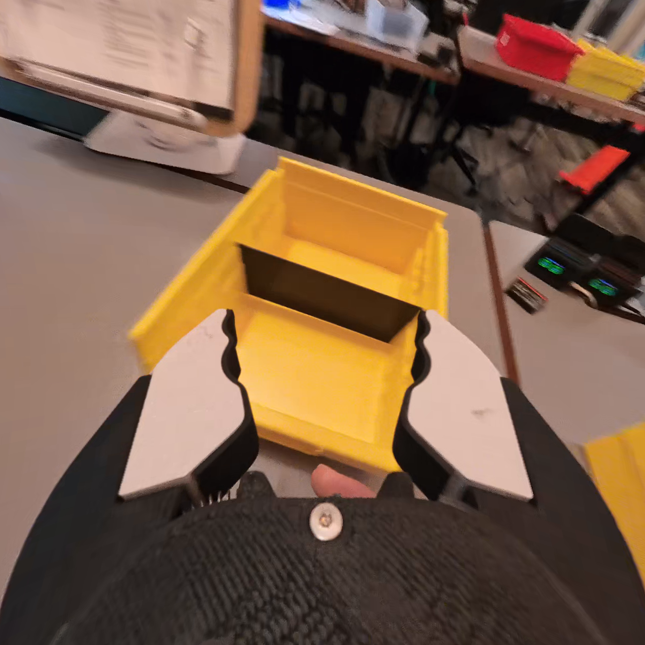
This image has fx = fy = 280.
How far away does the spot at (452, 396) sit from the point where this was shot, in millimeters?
79 mm

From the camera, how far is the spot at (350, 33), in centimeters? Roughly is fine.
127 cm

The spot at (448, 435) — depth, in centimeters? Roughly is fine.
7 cm

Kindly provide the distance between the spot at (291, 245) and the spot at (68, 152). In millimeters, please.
376 mm

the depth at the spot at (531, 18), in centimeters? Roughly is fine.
177 cm

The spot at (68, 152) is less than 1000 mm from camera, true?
yes

